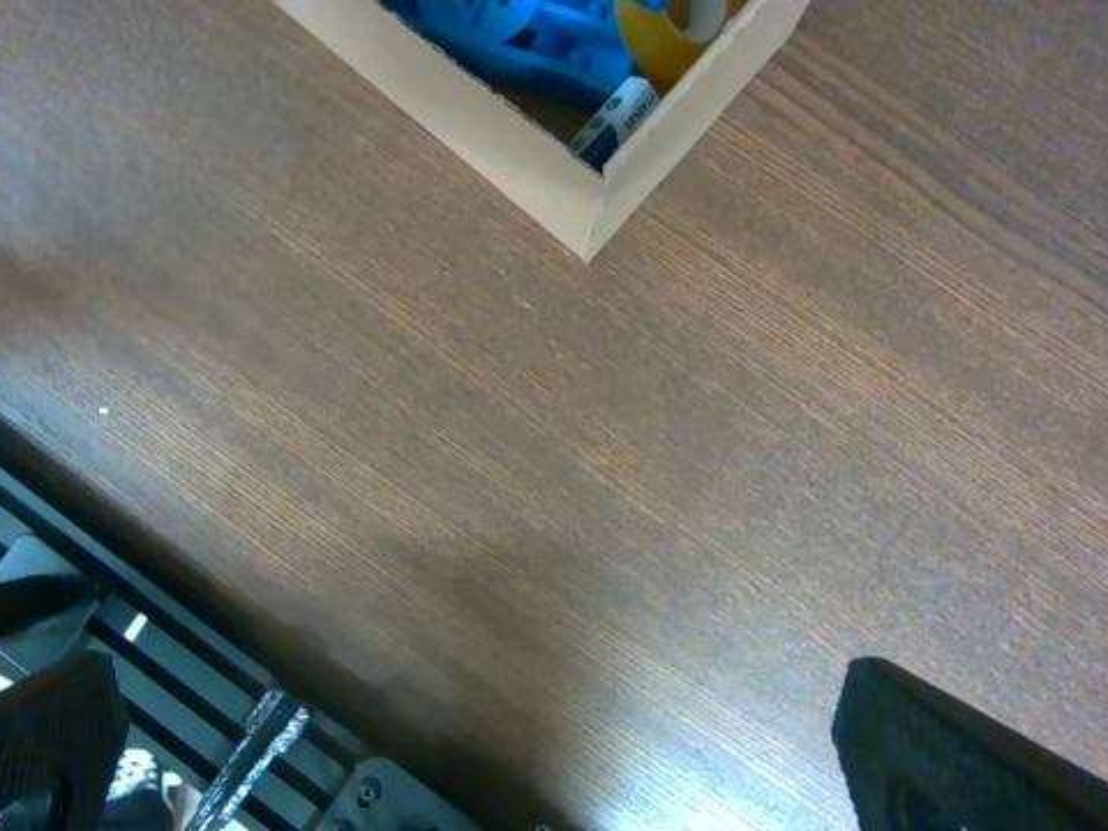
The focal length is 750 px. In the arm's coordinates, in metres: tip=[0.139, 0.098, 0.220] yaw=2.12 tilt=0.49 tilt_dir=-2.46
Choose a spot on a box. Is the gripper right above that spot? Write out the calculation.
Box: at (578, 199)
Spot straight below the gripper: (521, 526)
Error right in the picture ≈ 0.021 m
Error up in the picture ≈ 0.120 m
Picture right, in the arm's axes = (cos(yaw), sin(yaw)) = (cos(2.12), sin(2.12)) = (-0.522, 0.853)
Picture up, in the arm's axes = (-sin(yaw), cos(yaw)) = (-0.853, -0.522)
Move = error right * picture right + error up * picture up = 0.021 * (-0.522, 0.853) + 0.120 * (-0.853, -0.522) = (-0.113, -0.045) m
Goal = tip + move = (0.139, 0.098) + (-0.113, -0.045) = (0.026, 0.053) m
Distance to move = sqrt((-0.113)^2 + (-0.045)^2) = 0.122 m
Lined up (within 0.02 m)? 0.122 >= 0.02, so no
